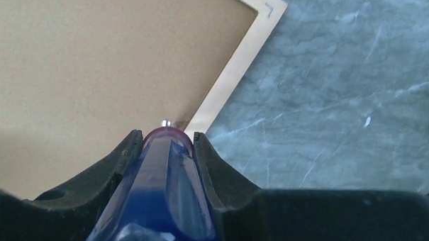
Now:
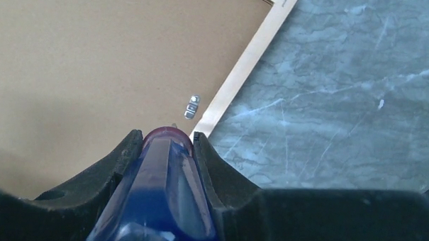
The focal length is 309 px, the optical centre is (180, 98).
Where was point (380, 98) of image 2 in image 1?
[367, 115]
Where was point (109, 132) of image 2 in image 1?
[65, 163]
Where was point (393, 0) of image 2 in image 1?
[387, 7]
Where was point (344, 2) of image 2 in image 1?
[336, 8]
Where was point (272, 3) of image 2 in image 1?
[256, 13]
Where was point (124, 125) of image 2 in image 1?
[83, 156]
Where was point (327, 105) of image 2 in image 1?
[312, 125]
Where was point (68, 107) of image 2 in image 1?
[10, 136]
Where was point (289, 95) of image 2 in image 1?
[272, 114]
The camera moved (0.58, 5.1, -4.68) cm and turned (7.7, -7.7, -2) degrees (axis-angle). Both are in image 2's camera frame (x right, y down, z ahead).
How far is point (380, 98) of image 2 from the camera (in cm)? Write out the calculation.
Same point in image 1: (367, 115)
Lens distortion: small
With the camera's turn undone = (367, 115) rotated by (-7.7, 7.7, 2) degrees = (432, 169)
Parallax in y = 169 − 98 = 71 px
Pixels from centre = 169 − 98 = 71 px
Depth = (focal length × move down − pixels from centre × move ahead) / parallax = (309 × 5.1 − 71 × (-4.68)) / 71 = (1575.9 − (-332.28)) / 71 = 1908.18 / 71 = 26.9 cm
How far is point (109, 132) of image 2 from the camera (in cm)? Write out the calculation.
Same point in image 1: (65, 163)
Lens distortion: small
With the camera's turn undone = (65, 163) rotated by (-7.7, 7.7, 2) degrees = (104, 201)
Parallax in y = 201 − 132 = 69 px
Pixels from centre = 201 − 98 = 103 px
Depth = (focal length × move down − pixels from centre × move ahead) / parallax = (309 × 5.1 − 103 × (-4.68)) / 69 = (1575.9 − (-482.04)) / 69 = 2057.94 / 69 = 29.8 cm
